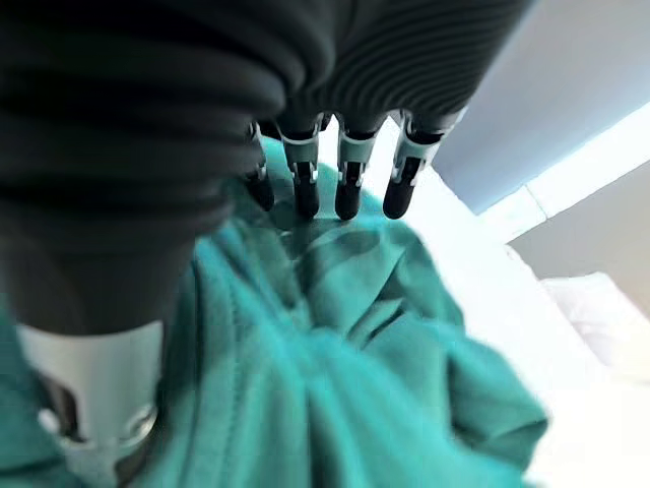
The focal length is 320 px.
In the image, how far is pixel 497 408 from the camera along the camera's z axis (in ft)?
0.427

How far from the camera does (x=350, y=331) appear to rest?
134 mm

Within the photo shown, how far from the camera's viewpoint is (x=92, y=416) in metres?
0.066

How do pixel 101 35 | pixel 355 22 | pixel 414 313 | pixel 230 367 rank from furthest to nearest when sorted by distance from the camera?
1. pixel 414 313
2. pixel 230 367
3. pixel 355 22
4. pixel 101 35

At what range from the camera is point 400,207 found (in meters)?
0.160

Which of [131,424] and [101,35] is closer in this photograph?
[101,35]

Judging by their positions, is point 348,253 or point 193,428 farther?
point 348,253

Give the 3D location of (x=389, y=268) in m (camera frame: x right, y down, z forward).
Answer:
(0.040, 0.005, 0.162)

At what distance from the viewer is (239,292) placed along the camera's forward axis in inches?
4.10

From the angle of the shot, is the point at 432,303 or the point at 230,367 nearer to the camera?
the point at 230,367

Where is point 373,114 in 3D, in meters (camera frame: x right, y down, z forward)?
(0.019, -0.043, 0.095)

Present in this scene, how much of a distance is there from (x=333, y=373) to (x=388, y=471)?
1.16 inches

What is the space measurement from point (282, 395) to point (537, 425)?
0.115 metres

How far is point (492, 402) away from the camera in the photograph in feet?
0.426

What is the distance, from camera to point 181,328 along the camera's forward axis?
9.2cm

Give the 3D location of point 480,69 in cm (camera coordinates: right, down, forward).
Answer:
(4.3, -4.7, 8.0)

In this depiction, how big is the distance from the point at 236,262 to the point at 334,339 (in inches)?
1.79

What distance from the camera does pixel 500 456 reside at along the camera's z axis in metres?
0.126

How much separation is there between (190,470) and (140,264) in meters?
0.054

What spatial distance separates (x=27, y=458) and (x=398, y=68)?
124mm

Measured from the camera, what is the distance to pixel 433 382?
12.2 centimetres

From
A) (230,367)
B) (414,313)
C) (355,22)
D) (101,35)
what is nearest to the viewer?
(101,35)

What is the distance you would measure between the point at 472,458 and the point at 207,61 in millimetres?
135
